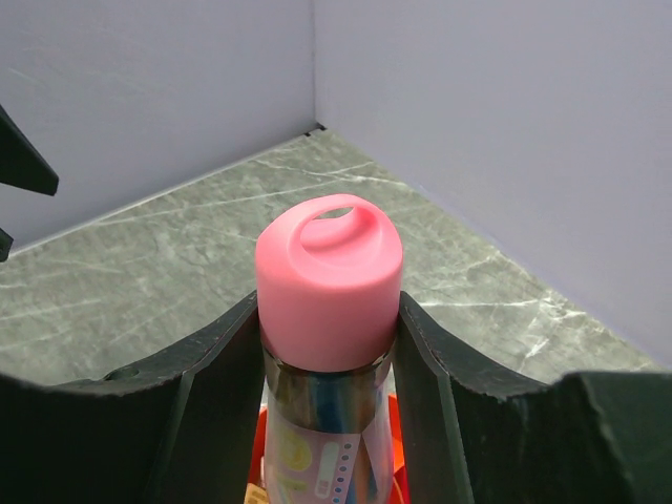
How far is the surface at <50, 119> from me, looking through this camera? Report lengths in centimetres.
Estimated at 47.4 centimeters.

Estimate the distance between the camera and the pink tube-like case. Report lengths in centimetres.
It's roughly 10.1 centimeters from the lens.

